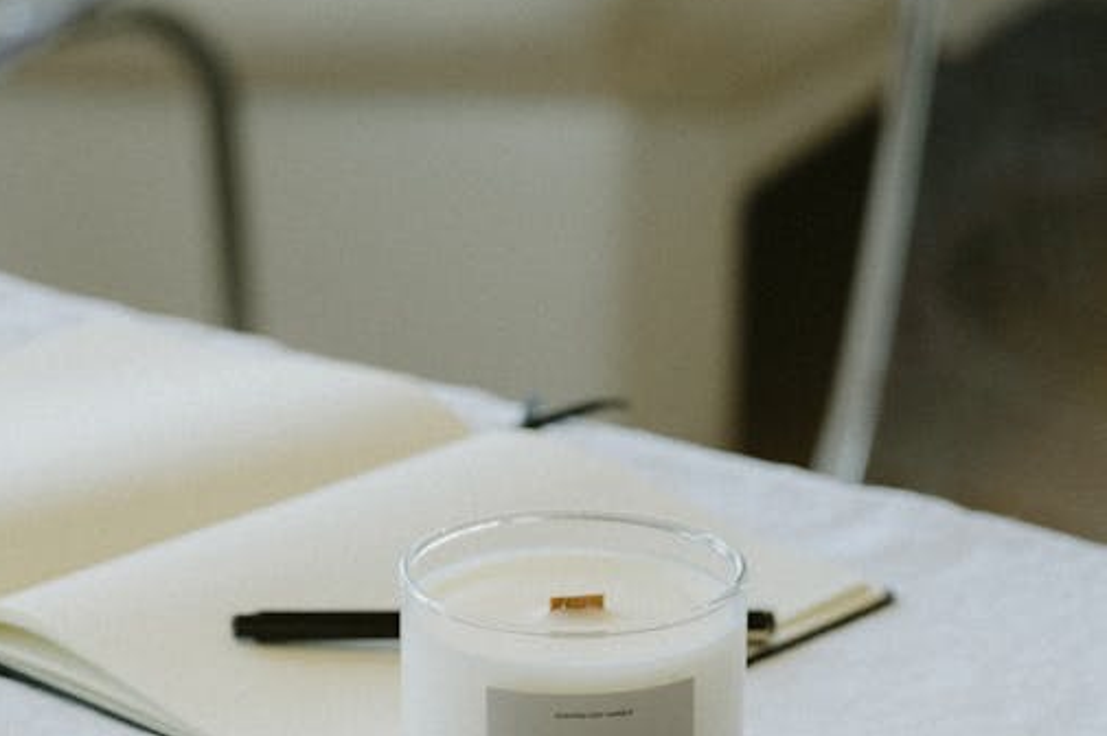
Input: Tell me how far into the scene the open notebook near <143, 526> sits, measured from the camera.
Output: It's 1282mm away.
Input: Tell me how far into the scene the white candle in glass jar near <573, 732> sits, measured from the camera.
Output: It's 1035mm away.
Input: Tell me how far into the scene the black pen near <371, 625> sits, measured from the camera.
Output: It's 1199mm away.
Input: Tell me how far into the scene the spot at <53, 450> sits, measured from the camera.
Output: It's 1307mm away.
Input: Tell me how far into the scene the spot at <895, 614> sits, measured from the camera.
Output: It's 1234mm away.
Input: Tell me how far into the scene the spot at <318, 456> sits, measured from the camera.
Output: It's 1325mm away.
